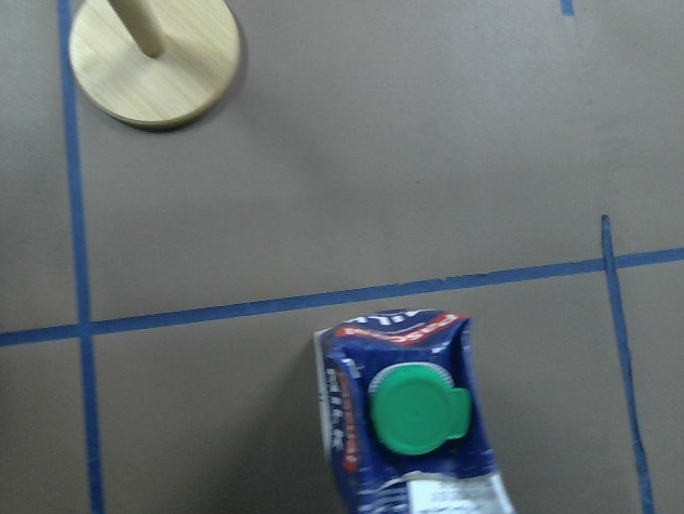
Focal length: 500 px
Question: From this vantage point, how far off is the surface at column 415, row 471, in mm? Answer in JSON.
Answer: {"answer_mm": 187}

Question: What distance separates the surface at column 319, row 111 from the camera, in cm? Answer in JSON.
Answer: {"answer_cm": 39.4}

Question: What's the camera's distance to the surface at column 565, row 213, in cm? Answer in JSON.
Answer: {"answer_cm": 39.8}

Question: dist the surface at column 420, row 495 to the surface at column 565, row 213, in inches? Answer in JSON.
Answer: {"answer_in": 11.3}

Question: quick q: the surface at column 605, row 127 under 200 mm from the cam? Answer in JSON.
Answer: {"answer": false}

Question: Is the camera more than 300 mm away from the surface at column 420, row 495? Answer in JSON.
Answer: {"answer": false}

